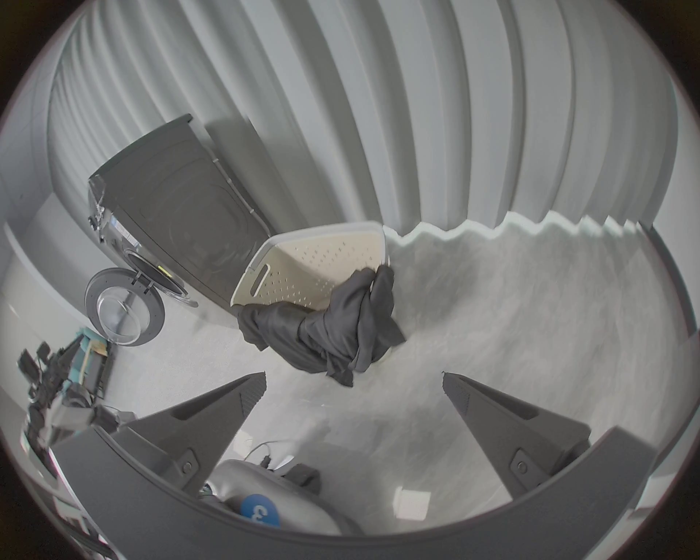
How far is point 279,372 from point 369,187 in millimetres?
810

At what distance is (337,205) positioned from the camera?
836 mm

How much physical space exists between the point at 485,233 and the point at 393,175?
477mm

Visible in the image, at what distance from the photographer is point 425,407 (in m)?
0.44

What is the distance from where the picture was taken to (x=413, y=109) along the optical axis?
465 mm

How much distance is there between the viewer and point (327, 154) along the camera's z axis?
2.040ft

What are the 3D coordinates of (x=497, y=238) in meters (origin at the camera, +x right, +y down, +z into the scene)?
(0.630, -0.179, 0.681)

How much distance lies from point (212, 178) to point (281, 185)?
0.905 ft

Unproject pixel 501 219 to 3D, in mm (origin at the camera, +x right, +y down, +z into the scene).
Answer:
(651, -261, 660)

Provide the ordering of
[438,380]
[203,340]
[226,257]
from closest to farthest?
[438,380] < [226,257] < [203,340]

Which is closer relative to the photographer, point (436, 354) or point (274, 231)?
point (436, 354)

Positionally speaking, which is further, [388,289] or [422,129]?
[422,129]

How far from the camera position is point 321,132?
53.8 centimetres

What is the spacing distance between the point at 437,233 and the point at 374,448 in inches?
33.22

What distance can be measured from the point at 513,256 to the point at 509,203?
0.761 feet

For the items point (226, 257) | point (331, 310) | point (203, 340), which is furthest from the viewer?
point (203, 340)

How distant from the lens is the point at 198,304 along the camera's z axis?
0.64 meters

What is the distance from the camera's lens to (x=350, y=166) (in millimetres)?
630

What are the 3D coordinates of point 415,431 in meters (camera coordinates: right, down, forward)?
(0.175, 0.409, 0.413)

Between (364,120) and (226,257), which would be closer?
(364,120)

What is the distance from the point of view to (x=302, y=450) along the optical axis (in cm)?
45.9

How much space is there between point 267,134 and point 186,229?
43.1 centimetres

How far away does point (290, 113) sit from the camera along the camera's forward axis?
53.5 cm
